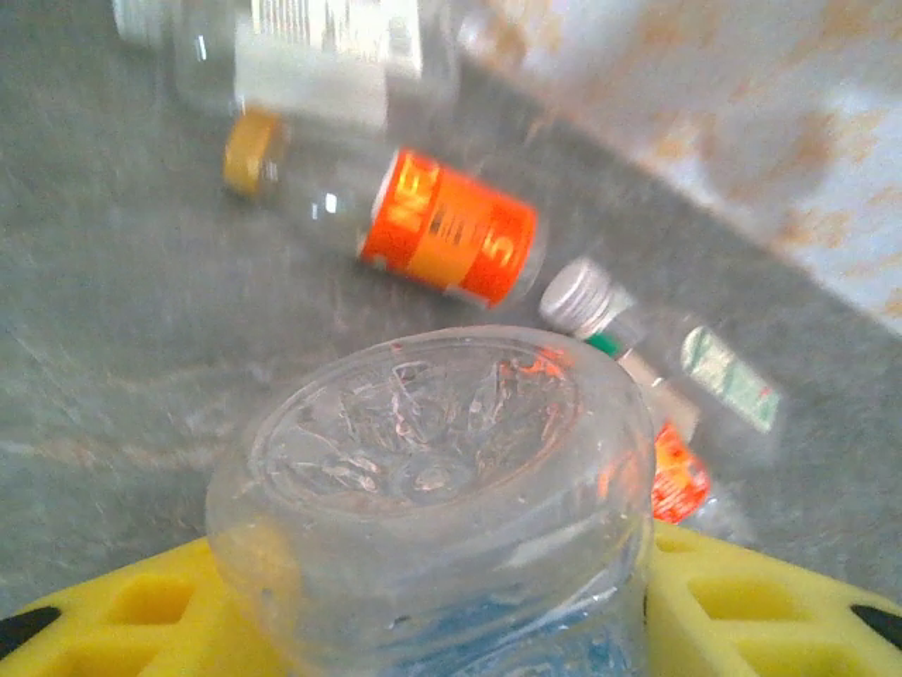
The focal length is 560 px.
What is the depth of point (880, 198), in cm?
39.8
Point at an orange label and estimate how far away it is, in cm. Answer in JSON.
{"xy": [446, 232], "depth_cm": 26.2}
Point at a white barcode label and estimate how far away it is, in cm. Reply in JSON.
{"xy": [377, 31], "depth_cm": 28.0}
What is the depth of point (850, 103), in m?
0.34
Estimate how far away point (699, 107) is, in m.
0.37
